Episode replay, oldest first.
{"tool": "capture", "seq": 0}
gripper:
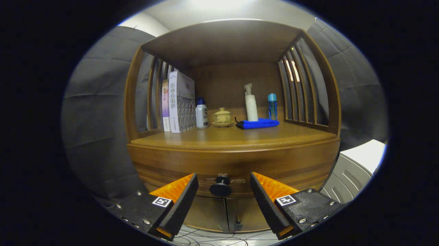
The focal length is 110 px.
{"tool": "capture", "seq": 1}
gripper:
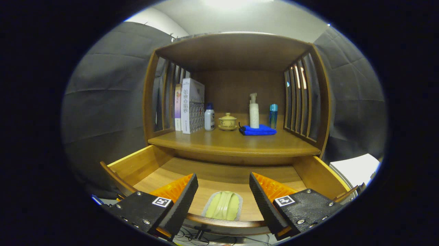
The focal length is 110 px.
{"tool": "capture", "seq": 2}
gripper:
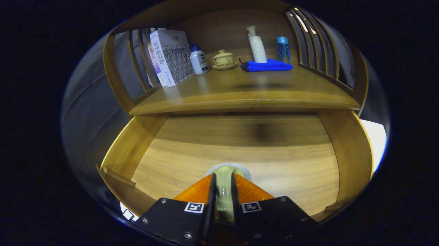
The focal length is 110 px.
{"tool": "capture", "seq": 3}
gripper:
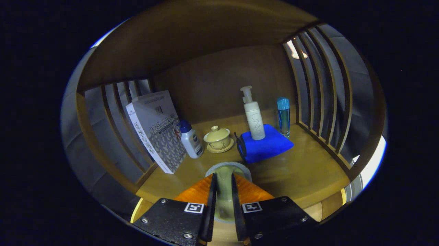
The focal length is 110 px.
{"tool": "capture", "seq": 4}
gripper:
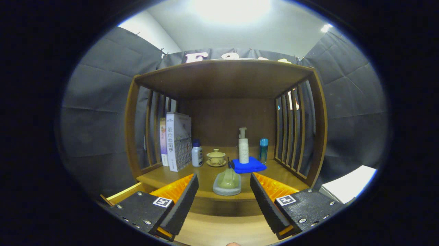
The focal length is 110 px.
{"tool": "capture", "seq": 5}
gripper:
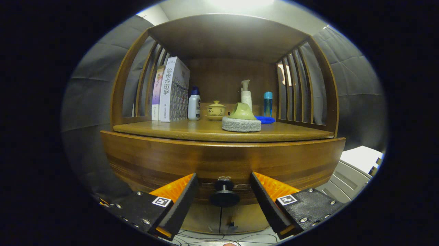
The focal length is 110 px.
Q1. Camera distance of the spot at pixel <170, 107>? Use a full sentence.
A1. The camera sees the spot at pixel <170, 107> at a depth of 301 millimetres.

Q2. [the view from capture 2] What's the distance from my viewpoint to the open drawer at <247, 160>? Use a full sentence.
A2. Relative to the camera, the open drawer at <247, 160> sits at a depth of 193 millimetres.

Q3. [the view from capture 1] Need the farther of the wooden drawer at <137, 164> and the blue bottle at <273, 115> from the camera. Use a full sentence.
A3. Between the wooden drawer at <137, 164> and the blue bottle at <273, 115>, the greater distance from the camera belongs to the blue bottle.

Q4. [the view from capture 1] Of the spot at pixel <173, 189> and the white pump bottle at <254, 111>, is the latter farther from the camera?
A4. Yes

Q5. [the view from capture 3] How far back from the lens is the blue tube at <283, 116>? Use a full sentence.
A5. From the lens, the blue tube at <283, 116> is about 278 millimetres away.

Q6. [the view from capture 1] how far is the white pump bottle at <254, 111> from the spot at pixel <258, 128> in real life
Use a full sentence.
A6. The distance separating the spot at pixel <258, 128> and the white pump bottle at <254, 111> is roughly 89 millimetres.

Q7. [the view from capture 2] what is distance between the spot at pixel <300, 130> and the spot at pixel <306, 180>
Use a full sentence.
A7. The real-world distance between the spot at pixel <300, 130> and the spot at pixel <306, 180> is approximately 134 millimetres.

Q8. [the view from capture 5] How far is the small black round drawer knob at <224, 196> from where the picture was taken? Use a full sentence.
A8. From the look of it, the small black round drawer knob at <224, 196> is 107 millimetres from the camera.

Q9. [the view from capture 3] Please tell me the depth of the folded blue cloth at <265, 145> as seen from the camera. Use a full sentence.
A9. From the look of it, the folded blue cloth at <265, 145> is 281 millimetres from the camera.

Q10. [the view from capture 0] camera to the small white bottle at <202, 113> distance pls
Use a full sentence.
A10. The distance from the camera to the small white bottle at <202, 113> is 404 millimetres.

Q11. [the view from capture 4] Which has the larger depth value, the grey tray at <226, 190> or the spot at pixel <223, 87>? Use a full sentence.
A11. Checking the grey tray at <226, 190> against the spot at pixel <223, 87>, the farther from the camera turns out to be the spot at pixel <223, 87>.

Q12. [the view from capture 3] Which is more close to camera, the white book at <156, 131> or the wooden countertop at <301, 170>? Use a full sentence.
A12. Weighing the white book at <156, 131> against the wooden countertop at <301, 170> for camera distance, the nearer is the wooden countertop.

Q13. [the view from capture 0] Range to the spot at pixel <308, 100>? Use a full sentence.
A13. The camera is separated from the spot at pixel <308, 100> by 273 millimetres.

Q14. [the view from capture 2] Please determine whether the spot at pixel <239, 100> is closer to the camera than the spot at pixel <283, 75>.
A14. Yes

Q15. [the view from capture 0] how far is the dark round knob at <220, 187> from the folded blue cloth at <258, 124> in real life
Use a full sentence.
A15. As the crow flies, the folded blue cloth at <258, 124> to the dark round knob at <220, 187> is 266 millimetres.

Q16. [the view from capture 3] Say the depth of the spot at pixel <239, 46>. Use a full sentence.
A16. Along the camera's viewing axis, the spot at pixel <239, 46> is 274 millimetres out.

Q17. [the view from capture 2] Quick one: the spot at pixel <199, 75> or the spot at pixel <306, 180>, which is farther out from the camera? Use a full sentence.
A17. Between the spot at pixel <306, 180> and the spot at pixel <199, 75>, the object deeper in the scene is the spot at pixel <199, 75>.

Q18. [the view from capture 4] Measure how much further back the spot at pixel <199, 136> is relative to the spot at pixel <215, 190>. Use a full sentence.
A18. Behind the spot at pixel <215, 190>, at a greater camera distance, sits the spot at pixel <199, 136>, by 332 millimetres.

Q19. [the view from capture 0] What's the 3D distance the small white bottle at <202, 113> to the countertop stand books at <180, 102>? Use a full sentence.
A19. The distance of the small white bottle at <202, 113> from the countertop stand books at <180, 102> is about 93 millimetres.

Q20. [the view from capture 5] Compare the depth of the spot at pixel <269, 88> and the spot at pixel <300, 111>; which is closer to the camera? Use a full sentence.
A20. Looking at the spot at pixel <269, 88> and the spot at pixel <300, 111>, what sits nearer the lens is the spot at pixel <300, 111>.

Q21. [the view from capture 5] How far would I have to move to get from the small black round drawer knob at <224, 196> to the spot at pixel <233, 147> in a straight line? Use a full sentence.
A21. Measured point to point, the small black round drawer knob at <224, 196> and the spot at pixel <233, 147> are 72 millimetres apart.

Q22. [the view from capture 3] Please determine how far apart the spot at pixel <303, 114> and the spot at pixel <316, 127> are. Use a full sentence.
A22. The 3D distance between the spot at pixel <303, 114> and the spot at pixel <316, 127> comes to 84 millimetres.

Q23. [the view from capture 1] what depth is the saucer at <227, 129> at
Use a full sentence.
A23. The saucer at <227, 129> is at a depth of 480 millimetres.

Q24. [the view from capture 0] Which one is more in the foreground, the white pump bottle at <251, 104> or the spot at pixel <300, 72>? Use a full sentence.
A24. Of the white pump bottle at <251, 104> and the spot at pixel <300, 72>, the shallower in depth is the spot at pixel <300, 72>.

